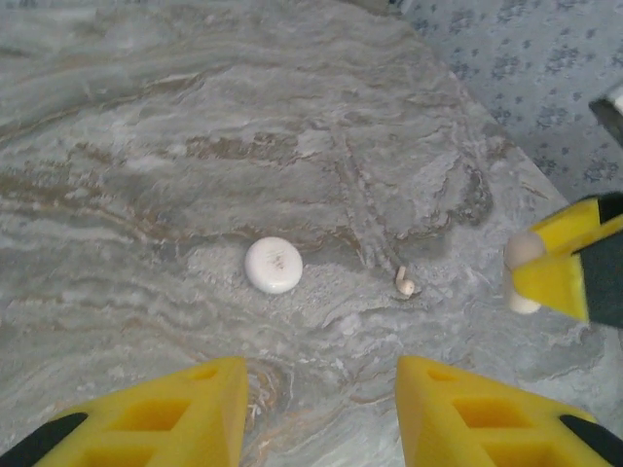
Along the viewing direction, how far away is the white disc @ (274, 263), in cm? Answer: 31.6
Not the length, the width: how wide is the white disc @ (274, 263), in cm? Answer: 4.7
